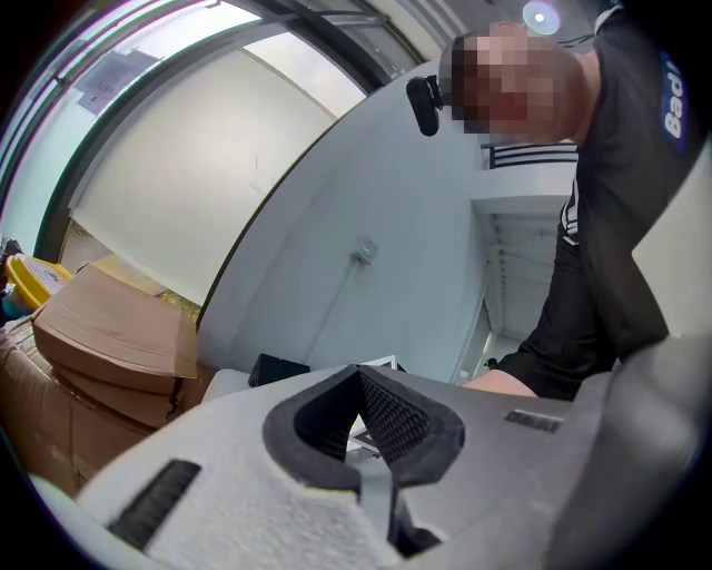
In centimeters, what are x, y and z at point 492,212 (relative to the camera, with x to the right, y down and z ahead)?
(130.8, -69.1, 129.2)

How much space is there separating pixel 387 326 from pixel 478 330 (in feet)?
11.803

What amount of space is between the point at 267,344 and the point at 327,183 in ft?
1.766

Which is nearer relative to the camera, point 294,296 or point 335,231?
point 294,296

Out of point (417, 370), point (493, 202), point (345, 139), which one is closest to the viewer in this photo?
point (345, 139)

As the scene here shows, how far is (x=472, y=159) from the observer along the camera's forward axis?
1.332 m

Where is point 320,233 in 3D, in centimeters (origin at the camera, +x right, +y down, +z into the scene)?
(-11.4, -15.9, 51.2)

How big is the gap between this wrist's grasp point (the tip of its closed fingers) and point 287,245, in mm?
429

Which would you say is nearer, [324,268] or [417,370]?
[324,268]

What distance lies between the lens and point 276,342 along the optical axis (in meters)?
0.465

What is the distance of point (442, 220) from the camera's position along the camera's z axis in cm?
98.6

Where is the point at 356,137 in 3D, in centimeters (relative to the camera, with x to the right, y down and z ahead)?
(-0.1, -56.4, 52.8)

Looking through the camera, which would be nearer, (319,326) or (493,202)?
(319,326)

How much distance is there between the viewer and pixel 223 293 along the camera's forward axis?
35.2cm

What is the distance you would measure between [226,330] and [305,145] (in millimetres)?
915

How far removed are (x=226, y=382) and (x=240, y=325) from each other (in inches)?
6.22

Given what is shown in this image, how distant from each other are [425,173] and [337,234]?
0.707m

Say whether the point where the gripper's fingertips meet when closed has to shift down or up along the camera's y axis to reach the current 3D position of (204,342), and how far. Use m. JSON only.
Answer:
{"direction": "down", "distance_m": 0.097}

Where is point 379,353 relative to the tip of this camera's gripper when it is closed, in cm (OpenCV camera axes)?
(10.4, 28.7, 66.4)

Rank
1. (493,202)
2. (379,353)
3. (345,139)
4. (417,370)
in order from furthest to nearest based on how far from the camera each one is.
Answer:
(493,202) → (417,370) → (379,353) → (345,139)

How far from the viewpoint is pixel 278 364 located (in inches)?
12.11

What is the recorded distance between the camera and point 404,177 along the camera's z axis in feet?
2.355

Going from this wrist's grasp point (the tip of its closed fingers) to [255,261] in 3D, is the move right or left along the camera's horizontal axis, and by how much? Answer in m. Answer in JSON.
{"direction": "left", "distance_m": 0.271}

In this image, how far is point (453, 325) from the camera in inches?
54.97

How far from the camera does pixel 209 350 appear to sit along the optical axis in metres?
0.340

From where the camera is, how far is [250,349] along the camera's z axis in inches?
16.35

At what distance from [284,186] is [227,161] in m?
0.473
